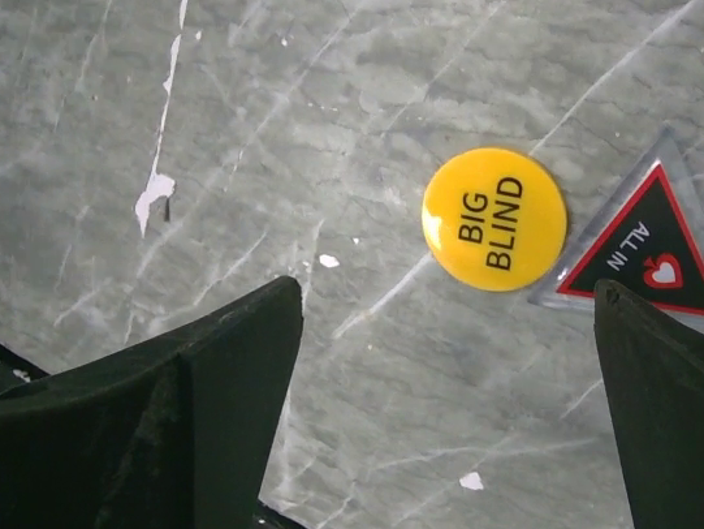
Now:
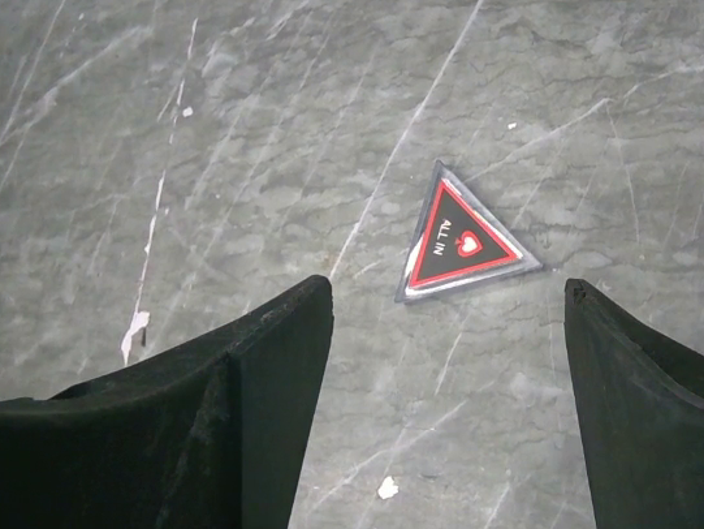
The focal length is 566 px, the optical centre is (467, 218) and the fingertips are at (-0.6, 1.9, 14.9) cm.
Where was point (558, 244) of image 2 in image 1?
out of view
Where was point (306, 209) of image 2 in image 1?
[429, 119]
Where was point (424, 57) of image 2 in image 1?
out of view
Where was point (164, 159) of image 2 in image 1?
out of view
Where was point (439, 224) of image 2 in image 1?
[630, 228]
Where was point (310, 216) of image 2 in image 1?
[434, 134]
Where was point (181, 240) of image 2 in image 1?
[222, 92]
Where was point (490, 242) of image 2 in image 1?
[696, 282]
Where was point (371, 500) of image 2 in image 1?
[449, 485]
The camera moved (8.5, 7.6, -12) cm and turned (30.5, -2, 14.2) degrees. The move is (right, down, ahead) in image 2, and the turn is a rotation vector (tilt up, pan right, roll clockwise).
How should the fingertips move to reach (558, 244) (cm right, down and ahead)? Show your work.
In image 1: out of view, so can't triangulate
Depth ≈ 26.0 cm
Right of the camera = (x - centre x) × depth / focal length = (558 - 467) × 26.0 / 566 = 4.2 cm
Down from the camera = (y - centre y) × depth / focal length = (244 - 218) × 26.0 / 566 = 1.2 cm
Offset = (right, down, depth) - fingertips = (4.2, 1.2, 26.0) - (-0.6, 1.9, 14.9) = (4.8, -0.7, 11.1) cm
Between the fingers? no
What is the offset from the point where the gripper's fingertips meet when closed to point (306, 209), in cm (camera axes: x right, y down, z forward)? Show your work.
In image 1: (429, 119)
Lens distortion: small
Without the rotation = (429, 119) rotated by (-30.5, 2, -14.2) degrees = (463, 438)
Shift in y = 438 - 209 = 229 px
Pixels from centre = 438 - 218 = 220 px
Depth = (focal length × move down - pixels from centre × move ahead) / shift = (566 × 7.6 - 220 × (-12)) / 229 = (4301.6 - (-2640)) / 229 = 6941.6 / 229 = 30.3 cm
Right of the camera = (x - centre x) × depth / focal length = (306 - 467) × 30.3 / 566 = -8.6 cm
Down from the camera = (y - centre y) × depth / focal length = (209 - 218) × 30.3 / 566 = -0.5 cm
Offset = (right, down, depth) - fingertips = (-8.6, -0.5, 30.3) - (-0.6, 1.9, 14.9) = (-8.0, -2.4, 15.4) cm
Between the fingers? no
